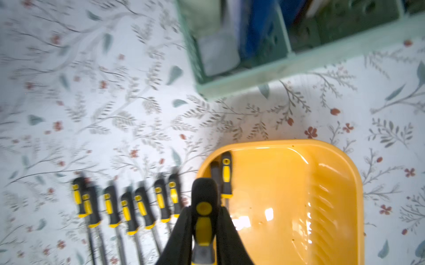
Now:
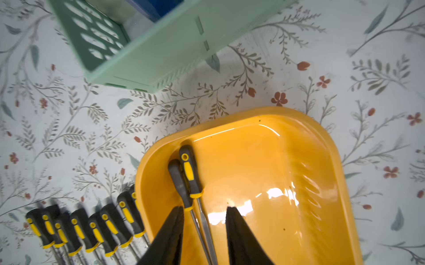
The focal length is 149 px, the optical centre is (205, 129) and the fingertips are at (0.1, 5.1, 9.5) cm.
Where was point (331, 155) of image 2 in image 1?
[357, 187]
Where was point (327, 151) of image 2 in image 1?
[354, 183]
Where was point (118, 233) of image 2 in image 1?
[146, 215]
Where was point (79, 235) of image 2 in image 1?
[108, 209]
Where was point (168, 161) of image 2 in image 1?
[211, 162]
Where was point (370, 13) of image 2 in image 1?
[391, 86]
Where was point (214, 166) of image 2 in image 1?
[246, 174]
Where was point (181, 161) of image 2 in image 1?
[220, 164]
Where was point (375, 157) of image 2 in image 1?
[375, 195]
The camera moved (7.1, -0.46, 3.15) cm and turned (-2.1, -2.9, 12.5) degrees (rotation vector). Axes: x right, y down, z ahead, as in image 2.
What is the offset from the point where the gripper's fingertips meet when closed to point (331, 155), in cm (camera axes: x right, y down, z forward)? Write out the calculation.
Same point in image 1: (357, 187)
Lens distortion: small
With the camera's turn undone = (357, 187) rotated by (2.1, 2.9, -12.5) degrees = (381, 147)
Parallax in x = 381 - 331 = 50 px
Pixels from centre = 381 - 205 = 176 px
Depth = (focal length * move right - pixels from centre * move ahead) / parallax = (149 * 7.1 - 176 * 3.15) / 50 = (1057.9 - 554.4) / 50 = 503.5 / 50 = 10.1 cm
Right of the camera ~ 8.6 cm
Down from the camera ~ 1.6 cm
Offset = (right, down, depth) - fingertips = (8.6, 1.6, 10.1) - (0.1, 5.1, 9.5) = (8.5, -3.5, 0.6) cm
Between the fingers? no
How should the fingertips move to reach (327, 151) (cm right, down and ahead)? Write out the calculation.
Same point in image 1: (354, 183)
Lens distortion: small
With the camera's turn undone = (354, 183) rotated by (2.1, 2.9, -12.5) degrees = (377, 144)
Parallax in x = 377 - 327 = 50 px
Pixels from centre = 377 - 205 = 172 px
Depth = (focal length * move right - pixels from centre * move ahead) / parallax = (149 * 7.1 - 172 * 3.15) / 50 = (1057.9 - 541.8) / 50 = 516.1 / 50 = 10.3 cm
Right of the camera ~ 8.5 cm
Down from the camera ~ 1.4 cm
Offset = (right, down, depth) - fingertips = (8.5, 1.4, 10.3) - (0.1, 5.1, 9.5) = (8.4, -3.7, 0.8) cm
Between the fingers? no
